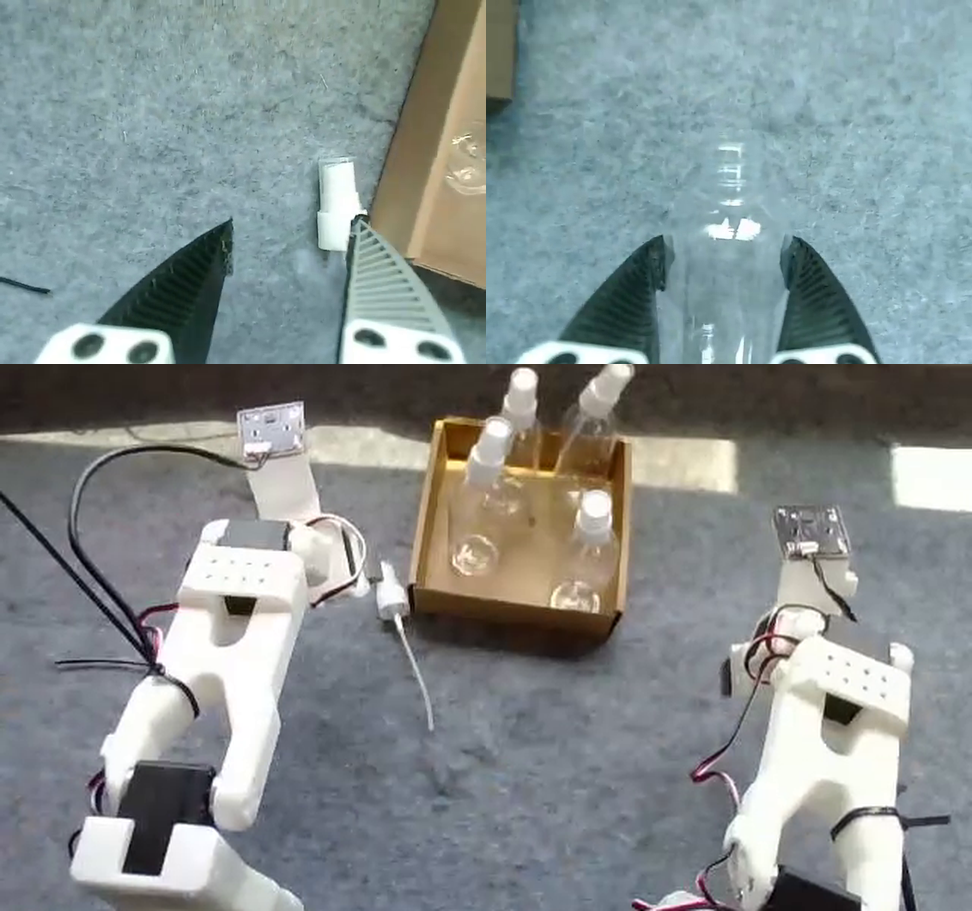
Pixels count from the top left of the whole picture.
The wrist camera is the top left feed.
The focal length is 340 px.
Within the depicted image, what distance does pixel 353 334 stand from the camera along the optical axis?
7.6 cm

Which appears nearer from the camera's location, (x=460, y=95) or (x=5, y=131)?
(x=460, y=95)

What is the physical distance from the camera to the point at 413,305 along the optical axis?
0.086 m

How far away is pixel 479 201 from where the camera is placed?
0.554 feet

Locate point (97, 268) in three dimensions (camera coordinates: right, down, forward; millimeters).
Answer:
(-70, 41, 164)

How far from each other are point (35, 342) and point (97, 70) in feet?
0.438

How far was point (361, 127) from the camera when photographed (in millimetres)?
165

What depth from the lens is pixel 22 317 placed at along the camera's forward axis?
6.47 inches

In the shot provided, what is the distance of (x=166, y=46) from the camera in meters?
0.160

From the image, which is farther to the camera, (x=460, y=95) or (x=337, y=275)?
(x=337, y=275)

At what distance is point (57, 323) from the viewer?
6.50 inches

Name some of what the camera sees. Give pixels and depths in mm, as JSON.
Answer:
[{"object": "box wall", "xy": [448, 143], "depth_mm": 125}]

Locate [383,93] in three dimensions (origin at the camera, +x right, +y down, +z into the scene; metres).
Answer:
(0.067, -0.042, 0.165)

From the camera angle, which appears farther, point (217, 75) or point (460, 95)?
point (217, 75)

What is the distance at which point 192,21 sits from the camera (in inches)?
6.28

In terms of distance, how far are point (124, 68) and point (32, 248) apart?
0.313ft

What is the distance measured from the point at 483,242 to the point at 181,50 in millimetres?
174

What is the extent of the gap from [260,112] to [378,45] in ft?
0.211
